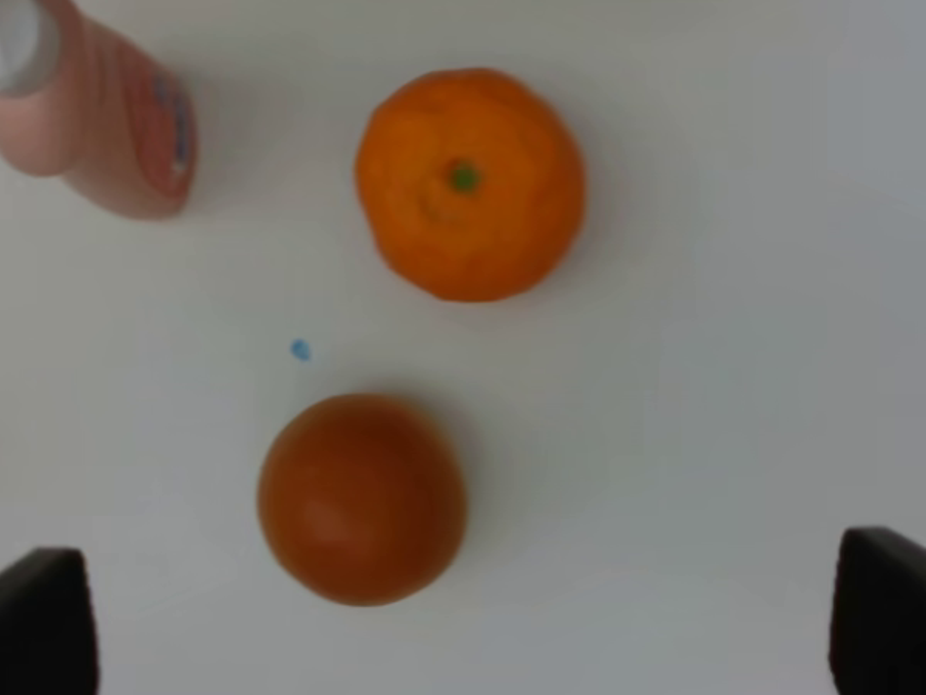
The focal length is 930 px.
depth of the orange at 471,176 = 276 mm
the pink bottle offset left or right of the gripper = 99 mm to the left
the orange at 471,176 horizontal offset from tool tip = 8 mm to the right
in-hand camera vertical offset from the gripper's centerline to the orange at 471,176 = 16 mm up
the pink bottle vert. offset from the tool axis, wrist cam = 39 mm up
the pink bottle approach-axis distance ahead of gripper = 157 mm
